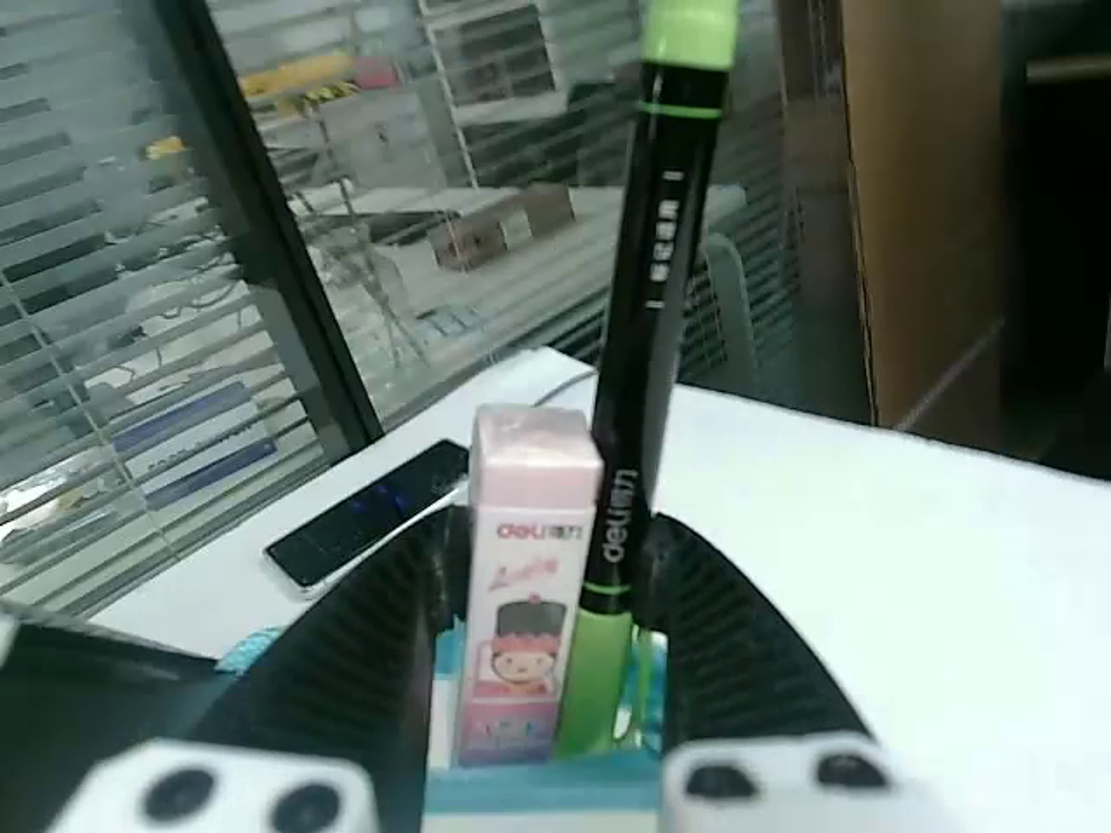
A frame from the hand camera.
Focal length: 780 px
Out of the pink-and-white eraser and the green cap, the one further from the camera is the pink-and-white eraser.
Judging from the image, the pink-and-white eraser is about 6.5 cm long.
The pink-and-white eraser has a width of 1.9 cm.
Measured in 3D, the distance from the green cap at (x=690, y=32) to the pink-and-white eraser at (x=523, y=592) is 8.7 cm.
